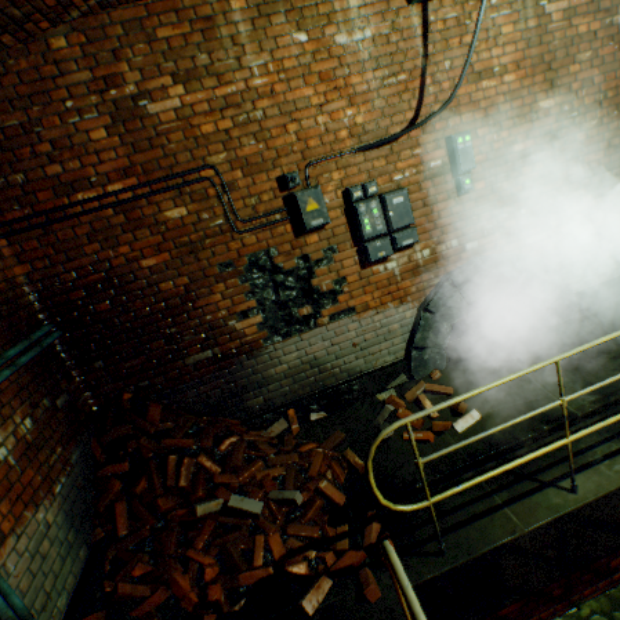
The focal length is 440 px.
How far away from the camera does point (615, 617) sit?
349 centimetres

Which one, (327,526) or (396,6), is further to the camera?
(396,6)

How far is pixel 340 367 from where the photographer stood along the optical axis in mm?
5228

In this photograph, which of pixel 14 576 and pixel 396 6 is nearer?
pixel 14 576

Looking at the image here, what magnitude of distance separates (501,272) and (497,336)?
2.76ft

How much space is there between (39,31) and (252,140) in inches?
71.6

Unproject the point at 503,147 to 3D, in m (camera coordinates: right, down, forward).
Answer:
(2.23, -1.85, 4.90)

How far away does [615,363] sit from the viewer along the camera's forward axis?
15.3 feet

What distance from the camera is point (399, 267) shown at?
16.6 ft

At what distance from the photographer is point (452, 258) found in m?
5.12

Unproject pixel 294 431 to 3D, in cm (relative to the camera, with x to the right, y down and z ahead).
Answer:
(-15, 140, 505)

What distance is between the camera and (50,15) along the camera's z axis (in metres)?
3.87

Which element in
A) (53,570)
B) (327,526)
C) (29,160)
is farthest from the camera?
(29,160)

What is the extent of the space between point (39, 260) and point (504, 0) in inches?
210

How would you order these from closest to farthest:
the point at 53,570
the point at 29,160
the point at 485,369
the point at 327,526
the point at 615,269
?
the point at 53,570
the point at 327,526
the point at 29,160
the point at 485,369
the point at 615,269

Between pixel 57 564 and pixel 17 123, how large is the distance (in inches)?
143

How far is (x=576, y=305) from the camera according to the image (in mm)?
5327

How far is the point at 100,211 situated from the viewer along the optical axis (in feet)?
14.7

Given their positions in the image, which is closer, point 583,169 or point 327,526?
point 327,526

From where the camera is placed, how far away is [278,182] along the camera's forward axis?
15.2 feet

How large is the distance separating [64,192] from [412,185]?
3404 mm

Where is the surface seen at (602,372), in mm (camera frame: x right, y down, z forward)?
(3330, 709, 4625)

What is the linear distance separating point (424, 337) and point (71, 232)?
3.77 m
